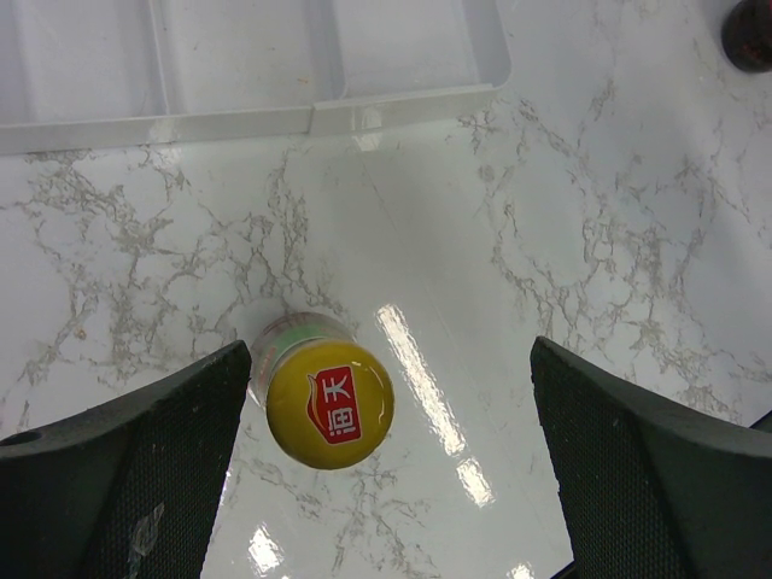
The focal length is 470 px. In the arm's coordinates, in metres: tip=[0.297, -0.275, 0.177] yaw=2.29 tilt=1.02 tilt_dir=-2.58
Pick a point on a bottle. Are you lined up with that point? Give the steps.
Bottle: pixel (326, 395)
Where the gripper would land if lowered vertically: (330, 349)
Offset right in the picture ≈ -0.022 m
Offset up in the picture ≈ -0.011 m
Picture right, in the arm's axes = (cos(yaw), sin(yaw)) = (cos(2.29), sin(2.29)) = (-0.659, 0.752)
Picture up, in the arm's axes = (-sin(yaw), cos(yaw)) = (-0.752, -0.659)
Move = offset right × picture right + offset up × picture up = -0.022 × (-0.659, 0.752) + (-0.011) × (-0.752, -0.659) = (0.023, -0.009) m
Target = tip + move = (0.297, -0.275) + (0.023, -0.009) = (0.320, -0.284) m
Distance to move = √(0.023² + (-0.009)²) = 0.025 m
Lined up (within 0.02 m)? 0.025 ≥ 0.02, so no
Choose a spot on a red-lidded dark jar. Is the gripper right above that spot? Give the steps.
Red-lidded dark jar: pixel (746, 33)
Where the gripper would land if lowered vertically: (330, 349)
Offset right in the picture ≈ 0.334 m
Offset up in the picture ≈ 0.257 m
Picture right, in the arm's axes = (cos(yaw), sin(yaw)) = (cos(2.29), sin(2.29)) = (-0.659, 0.752)
Picture up, in the arm's axes = (-sin(yaw), cos(yaw)) = (-0.752, -0.659)
Move = offset right × picture right + offset up × picture up = 0.334 × (-0.659, 0.752) + 0.257 × (-0.752, -0.659) = (-0.413, 0.082) m
Target = tip + move = (0.297, -0.275) + (-0.413, 0.082) = (-0.116, -0.193) m
Distance to move = √((-0.413)² + 0.082²) = 0.421 m
Lined up (within 0.02 m)? 0.421 ≥ 0.02, so no
